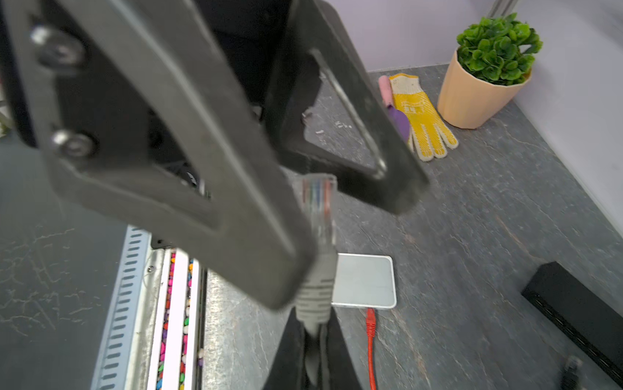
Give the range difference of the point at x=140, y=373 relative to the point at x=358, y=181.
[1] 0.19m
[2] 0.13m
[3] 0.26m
3
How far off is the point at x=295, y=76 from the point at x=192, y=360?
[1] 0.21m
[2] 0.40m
2
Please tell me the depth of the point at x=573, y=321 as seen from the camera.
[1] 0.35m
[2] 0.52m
1
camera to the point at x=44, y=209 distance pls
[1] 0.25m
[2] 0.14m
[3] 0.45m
3
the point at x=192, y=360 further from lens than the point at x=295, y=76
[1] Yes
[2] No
1
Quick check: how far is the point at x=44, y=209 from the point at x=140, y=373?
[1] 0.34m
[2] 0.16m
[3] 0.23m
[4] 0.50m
1
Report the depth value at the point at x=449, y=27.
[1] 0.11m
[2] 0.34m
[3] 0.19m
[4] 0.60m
4
